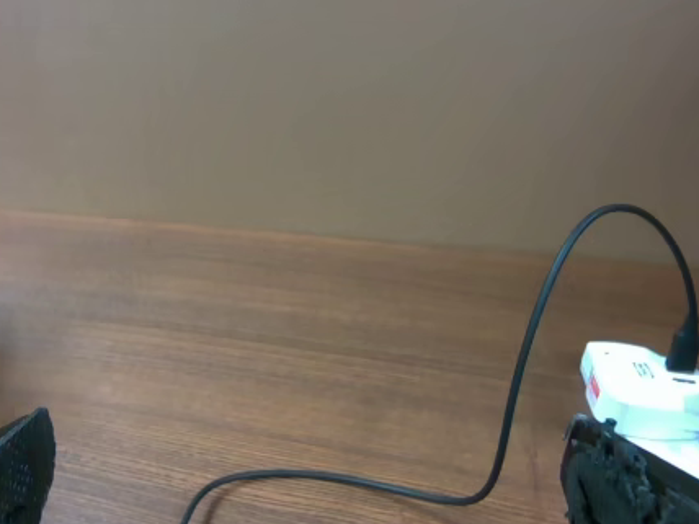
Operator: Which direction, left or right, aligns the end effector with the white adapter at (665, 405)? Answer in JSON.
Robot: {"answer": "right"}
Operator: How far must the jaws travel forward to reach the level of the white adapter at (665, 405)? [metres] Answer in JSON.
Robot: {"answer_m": 0.165}
